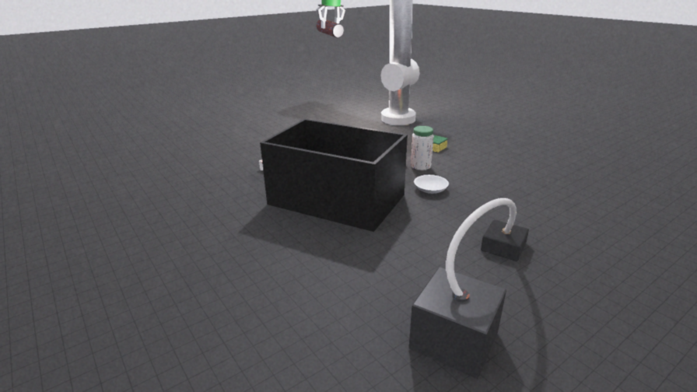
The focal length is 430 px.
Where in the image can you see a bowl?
(431, 183)

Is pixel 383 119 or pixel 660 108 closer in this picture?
pixel 383 119

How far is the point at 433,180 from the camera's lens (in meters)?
1.198

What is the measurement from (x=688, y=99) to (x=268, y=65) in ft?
7.102

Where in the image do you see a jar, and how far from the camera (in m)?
[422,148], 1.244 m

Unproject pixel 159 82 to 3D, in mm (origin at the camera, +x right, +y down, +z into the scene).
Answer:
(-1013, -612, 2323)

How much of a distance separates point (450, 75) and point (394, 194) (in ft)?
4.958

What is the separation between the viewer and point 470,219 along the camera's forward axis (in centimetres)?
66.0

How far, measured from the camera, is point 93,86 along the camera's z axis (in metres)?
2.251

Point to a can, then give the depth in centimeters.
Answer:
[330, 28], 169.2 centimeters

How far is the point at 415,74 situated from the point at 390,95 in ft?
0.396

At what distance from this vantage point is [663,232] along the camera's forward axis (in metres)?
0.977

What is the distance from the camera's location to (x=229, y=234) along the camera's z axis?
992mm

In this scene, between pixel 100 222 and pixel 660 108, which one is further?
pixel 660 108

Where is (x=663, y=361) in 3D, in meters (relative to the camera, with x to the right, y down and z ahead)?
(0.483, 0.253, 0.662)

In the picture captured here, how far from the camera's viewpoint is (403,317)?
75.1 cm

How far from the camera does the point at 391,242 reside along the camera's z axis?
3.135 ft

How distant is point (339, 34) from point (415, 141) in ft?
2.315

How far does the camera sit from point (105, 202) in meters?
1.135

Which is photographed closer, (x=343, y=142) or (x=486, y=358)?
(x=486, y=358)
